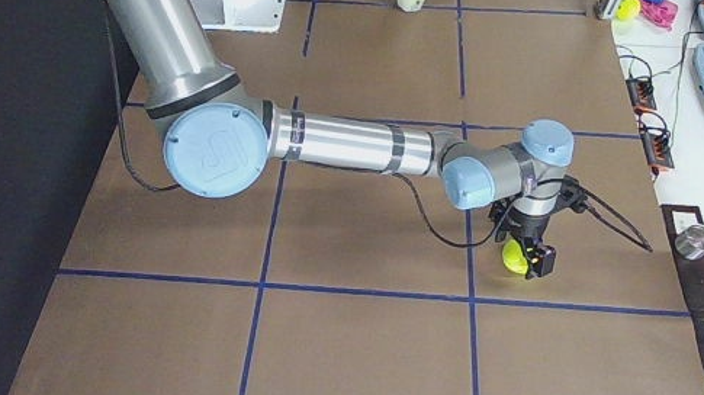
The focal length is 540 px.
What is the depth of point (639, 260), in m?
1.055
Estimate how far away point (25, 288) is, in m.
1.099
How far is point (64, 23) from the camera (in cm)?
113.0
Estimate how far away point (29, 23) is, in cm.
101.1
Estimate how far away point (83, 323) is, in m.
0.983
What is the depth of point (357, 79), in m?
1.317
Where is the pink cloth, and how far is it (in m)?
(664, 13), 1.581 m
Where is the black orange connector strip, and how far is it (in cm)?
(656, 144), 128.8 cm
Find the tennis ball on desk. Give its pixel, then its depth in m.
(629, 9), 1.550 m
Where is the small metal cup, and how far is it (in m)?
(694, 241), 1.088 m
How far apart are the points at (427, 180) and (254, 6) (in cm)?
67.0
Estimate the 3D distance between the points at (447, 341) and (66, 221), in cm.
87.9
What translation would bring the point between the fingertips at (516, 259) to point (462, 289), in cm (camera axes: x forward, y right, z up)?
0.5, -10.1, -5.9
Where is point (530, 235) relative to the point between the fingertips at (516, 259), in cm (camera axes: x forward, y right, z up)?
-10.6, -0.6, 6.4
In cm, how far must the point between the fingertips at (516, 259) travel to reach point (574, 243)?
14.8
